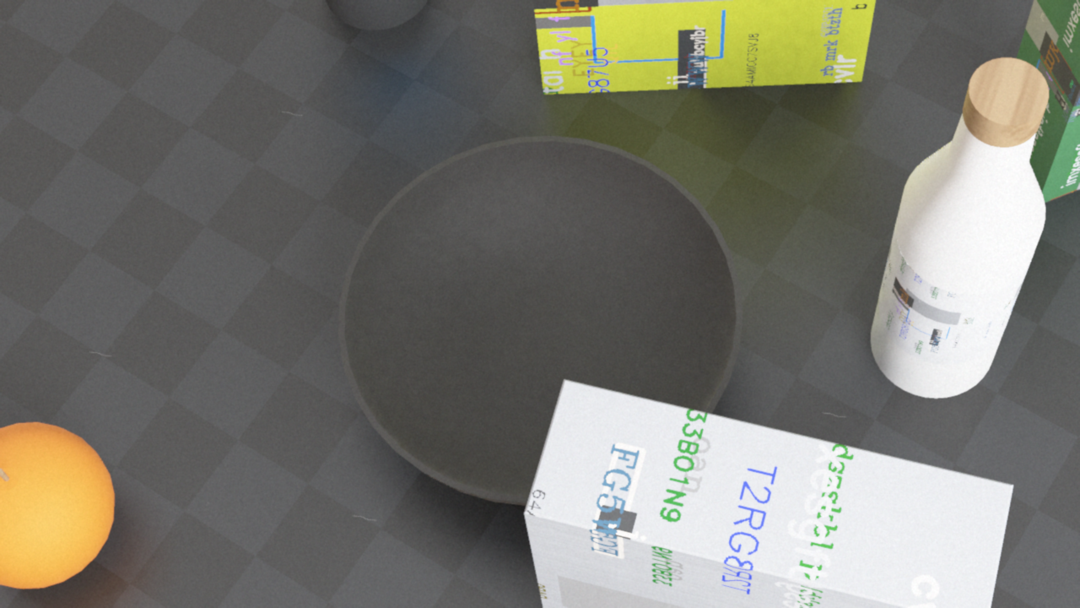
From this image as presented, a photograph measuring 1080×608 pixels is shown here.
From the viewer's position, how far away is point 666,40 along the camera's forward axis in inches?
38.03

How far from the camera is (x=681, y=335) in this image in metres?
0.931

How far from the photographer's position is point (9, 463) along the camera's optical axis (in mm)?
863

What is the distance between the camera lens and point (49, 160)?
3.322ft

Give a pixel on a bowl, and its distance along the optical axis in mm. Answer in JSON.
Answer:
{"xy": [531, 304], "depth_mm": 956}

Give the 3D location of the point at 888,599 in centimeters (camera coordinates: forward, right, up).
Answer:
(67.4, 12.2, -10.4)

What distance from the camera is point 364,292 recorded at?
92.4 centimetres

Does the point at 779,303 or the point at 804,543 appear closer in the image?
the point at 804,543

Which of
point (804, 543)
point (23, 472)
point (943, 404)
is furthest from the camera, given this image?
point (943, 404)

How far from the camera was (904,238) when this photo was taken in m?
0.820

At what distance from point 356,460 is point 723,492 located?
0.282 metres

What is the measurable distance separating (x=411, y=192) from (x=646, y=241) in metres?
0.119

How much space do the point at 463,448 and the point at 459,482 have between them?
38mm

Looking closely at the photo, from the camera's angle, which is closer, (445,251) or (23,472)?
(23,472)

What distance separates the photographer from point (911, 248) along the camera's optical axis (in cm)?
81.7

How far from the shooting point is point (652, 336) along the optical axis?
0.941 m

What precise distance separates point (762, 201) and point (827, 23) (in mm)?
95

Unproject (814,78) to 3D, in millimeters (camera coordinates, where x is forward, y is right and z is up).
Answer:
(1000, 143, 117)
